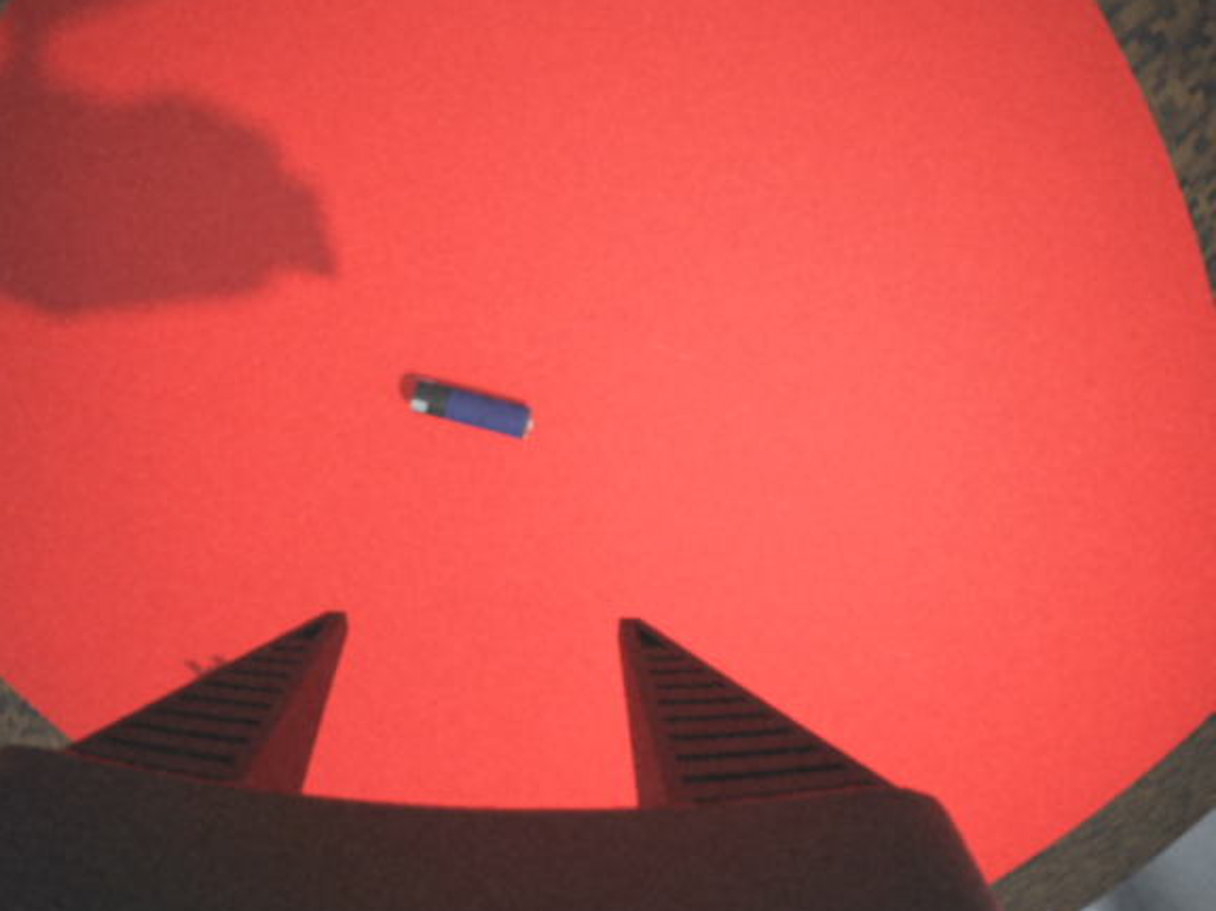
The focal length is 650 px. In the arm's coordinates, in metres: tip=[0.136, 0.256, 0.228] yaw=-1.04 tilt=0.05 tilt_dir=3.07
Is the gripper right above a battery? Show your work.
Battery: pixel (470, 408)
Spot straight below the gripper: (523, 382)
Gap right in the picture: about -0.021 m
Gap up in the picture: about -0.008 m
Picture right, in the arm's axes = (cos(yaw), sin(yaw)) = (cos(-1.04), sin(-1.04)) = (0.506, -0.862)
Picture up, in the arm's axes = (-sin(yaw), cos(yaw)) = (0.862, 0.506)
Move = gap right * picture right + gap up * picture up = -0.021 * (0.506, -0.862) + (-0.008) * (0.862, 0.506) = (-0.018, 0.014) m
Target = tip + move = (0.136, 0.256) + (-0.018, 0.014) = (0.118, 0.270) m
Length of the move = sqrt((-0.018)^2 + 0.014^2) = 0.023 m
Lined up (within 0.02 m)? 0.023 >= 0.02, so no
